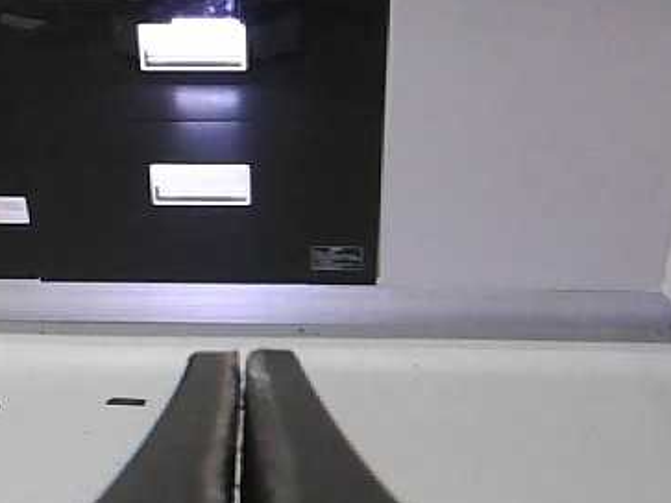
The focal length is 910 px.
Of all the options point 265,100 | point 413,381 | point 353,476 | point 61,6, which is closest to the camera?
point 353,476

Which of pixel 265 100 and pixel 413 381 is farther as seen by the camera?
pixel 413 381

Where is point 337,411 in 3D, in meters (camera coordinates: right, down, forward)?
(0.001, 0.251, 1.476)

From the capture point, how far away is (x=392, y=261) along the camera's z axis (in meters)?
1.575

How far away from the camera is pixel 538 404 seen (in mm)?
1510

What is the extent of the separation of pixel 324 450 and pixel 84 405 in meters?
1.450

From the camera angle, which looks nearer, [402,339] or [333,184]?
[333,184]

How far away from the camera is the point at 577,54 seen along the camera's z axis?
1.375 metres

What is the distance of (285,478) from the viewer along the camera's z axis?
0.087 meters

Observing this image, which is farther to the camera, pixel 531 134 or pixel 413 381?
pixel 413 381

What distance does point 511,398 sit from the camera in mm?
1521

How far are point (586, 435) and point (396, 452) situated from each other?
289 millimetres

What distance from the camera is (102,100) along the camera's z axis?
140.1 cm

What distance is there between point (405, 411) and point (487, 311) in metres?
0.260

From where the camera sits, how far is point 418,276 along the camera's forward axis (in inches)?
62.68

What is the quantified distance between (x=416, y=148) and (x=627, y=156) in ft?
1.050

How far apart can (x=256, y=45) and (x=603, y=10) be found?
0.499m

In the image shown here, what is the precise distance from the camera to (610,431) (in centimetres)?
145.7

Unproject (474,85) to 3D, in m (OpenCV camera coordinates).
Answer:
(0.207, -0.250, 1.401)

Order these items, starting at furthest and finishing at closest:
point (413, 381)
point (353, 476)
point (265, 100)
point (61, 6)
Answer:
point (413, 381), point (265, 100), point (61, 6), point (353, 476)

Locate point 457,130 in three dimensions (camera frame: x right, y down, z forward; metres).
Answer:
(0.187, -0.188, 1.440)

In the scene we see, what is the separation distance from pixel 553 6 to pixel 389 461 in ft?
2.295

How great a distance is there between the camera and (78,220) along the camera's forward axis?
1.518 meters
